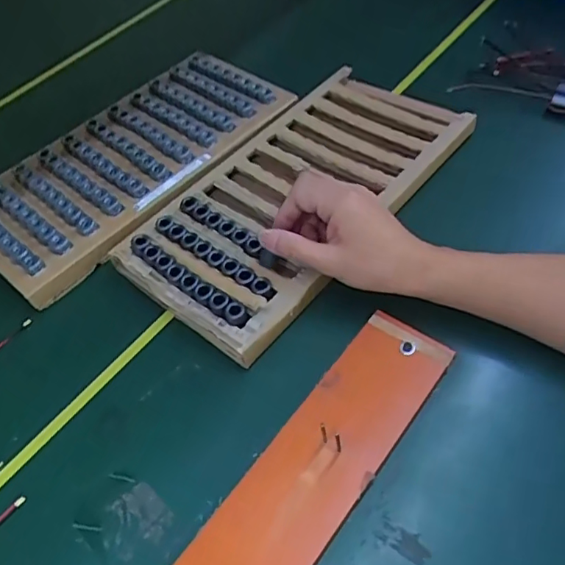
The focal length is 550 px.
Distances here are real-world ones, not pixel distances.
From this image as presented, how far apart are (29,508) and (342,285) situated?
287 millimetres

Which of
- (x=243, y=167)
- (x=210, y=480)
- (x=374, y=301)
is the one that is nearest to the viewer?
(x=210, y=480)

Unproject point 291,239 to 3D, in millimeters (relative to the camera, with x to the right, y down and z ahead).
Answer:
(7, -35, 445)

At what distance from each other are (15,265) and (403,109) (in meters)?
0.429

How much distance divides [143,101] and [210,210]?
214 millimetres

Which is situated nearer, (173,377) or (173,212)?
(173,377)

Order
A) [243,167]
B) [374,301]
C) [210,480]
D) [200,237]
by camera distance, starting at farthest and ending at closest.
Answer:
[243,167] → [200,237] → [374,301] → [210,480]

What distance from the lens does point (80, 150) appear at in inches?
23.64

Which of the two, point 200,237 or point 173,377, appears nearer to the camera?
point 173,377

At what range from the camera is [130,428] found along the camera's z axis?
42.7 centimetres

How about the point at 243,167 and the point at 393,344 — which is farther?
the point at 243,167

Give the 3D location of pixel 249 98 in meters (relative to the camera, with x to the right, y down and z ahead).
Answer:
(-0.038, -0.211, 0.633)

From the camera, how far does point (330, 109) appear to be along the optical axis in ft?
2.002

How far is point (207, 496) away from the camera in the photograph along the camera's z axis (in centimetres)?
39.1

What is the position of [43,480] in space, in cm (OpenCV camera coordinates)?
(-17.7, 14.7, 40.8)

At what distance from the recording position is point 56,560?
1.226 feet

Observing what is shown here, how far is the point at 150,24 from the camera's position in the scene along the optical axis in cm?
109.5

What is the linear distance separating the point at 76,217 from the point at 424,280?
33.6 cm

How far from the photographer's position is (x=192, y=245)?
0.498m

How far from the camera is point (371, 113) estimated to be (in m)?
0.606

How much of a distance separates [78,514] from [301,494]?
16.1cm

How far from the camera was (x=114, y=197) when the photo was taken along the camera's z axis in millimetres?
550

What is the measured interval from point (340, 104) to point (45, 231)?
341mm
